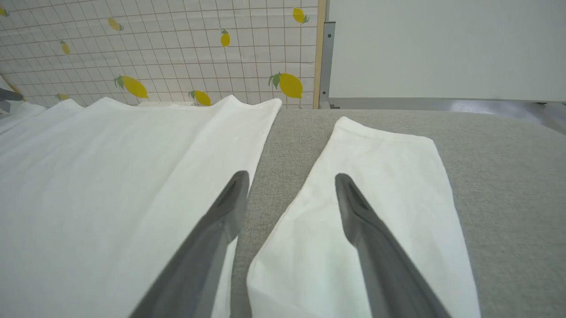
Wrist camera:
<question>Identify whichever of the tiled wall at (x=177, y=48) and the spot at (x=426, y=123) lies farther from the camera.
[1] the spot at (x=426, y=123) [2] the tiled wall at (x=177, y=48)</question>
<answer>[2] the tiled wall at (x=177, y=48)</answer>
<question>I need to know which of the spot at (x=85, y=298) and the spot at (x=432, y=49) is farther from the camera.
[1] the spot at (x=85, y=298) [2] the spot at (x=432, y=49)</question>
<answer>[2] the spot at (x=432, y=49)</answer>
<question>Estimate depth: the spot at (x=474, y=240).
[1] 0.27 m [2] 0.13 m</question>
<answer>[2] 0.13 m</answer>
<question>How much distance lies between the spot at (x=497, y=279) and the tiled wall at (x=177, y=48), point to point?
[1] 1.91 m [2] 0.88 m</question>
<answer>[2] 0.88 m</answer>
